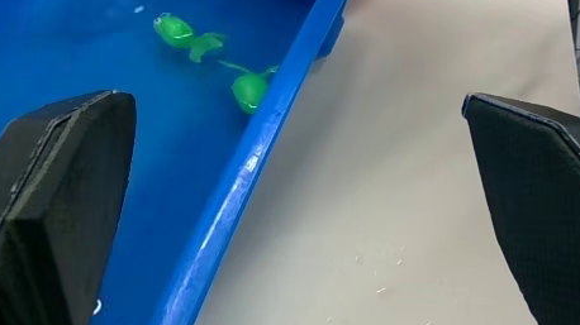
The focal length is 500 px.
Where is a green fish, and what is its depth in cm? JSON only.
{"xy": [177, 33], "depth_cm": 25.9}
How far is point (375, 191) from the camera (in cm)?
25.0
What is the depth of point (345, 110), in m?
0.276
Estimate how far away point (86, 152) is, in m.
0.070
